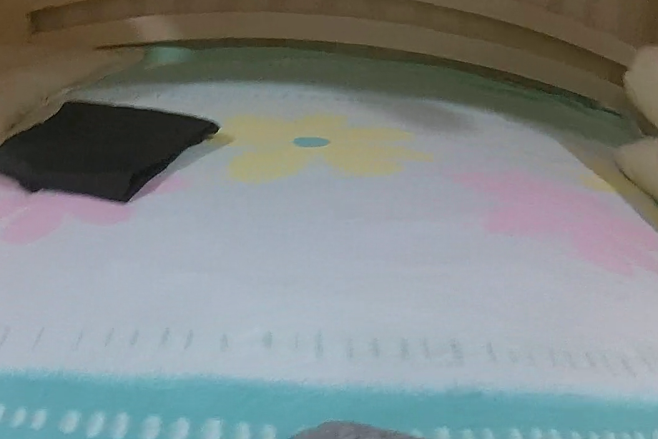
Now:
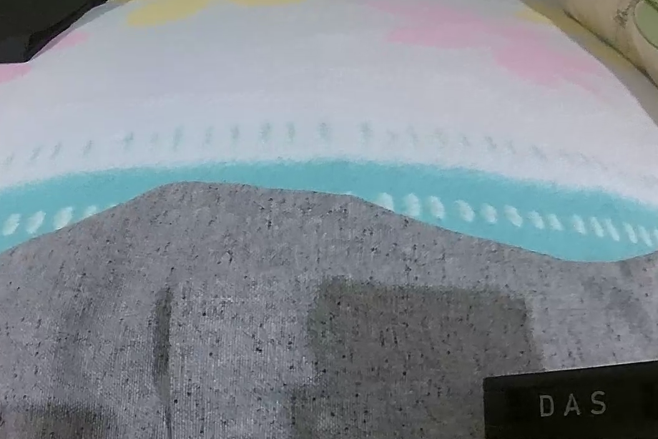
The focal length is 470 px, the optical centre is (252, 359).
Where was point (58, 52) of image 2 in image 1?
[159, 200]
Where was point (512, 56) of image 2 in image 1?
[591, 240]
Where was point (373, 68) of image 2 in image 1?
[481, 268]
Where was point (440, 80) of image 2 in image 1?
[539, 282]
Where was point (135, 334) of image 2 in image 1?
out of view
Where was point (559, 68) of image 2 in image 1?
[629, 248]
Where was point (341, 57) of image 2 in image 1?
[450, 253]
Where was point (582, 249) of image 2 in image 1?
out of view
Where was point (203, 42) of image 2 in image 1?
[315, 219]
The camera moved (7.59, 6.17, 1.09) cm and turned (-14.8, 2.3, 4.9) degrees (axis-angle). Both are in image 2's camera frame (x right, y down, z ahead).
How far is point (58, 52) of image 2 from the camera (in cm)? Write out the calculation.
Match in image 1: (159, 200)
Lens distortion: too large to triangulate
Estimated depth ≈ 40.0 cm
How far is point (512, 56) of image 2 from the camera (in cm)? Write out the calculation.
Match in image 1: (591, 240)
Lens distortion: too large to triangulate
Estimated depth ≈ 39.9 cm
